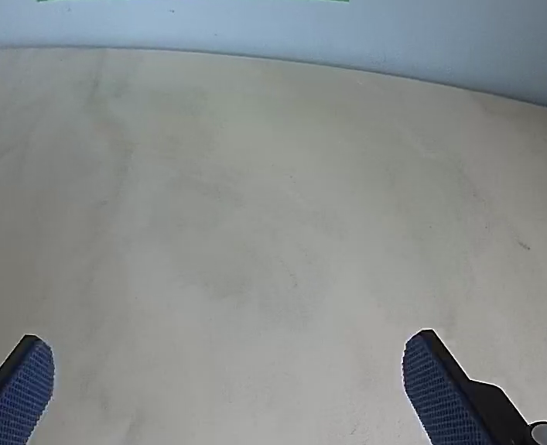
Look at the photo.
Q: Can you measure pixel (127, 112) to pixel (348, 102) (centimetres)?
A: Somewhere around 22.8 cm.
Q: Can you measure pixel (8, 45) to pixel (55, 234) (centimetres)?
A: Somewhere around 51.1 cm.
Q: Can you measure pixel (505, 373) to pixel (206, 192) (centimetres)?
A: Somewhere around 26.2 cm.
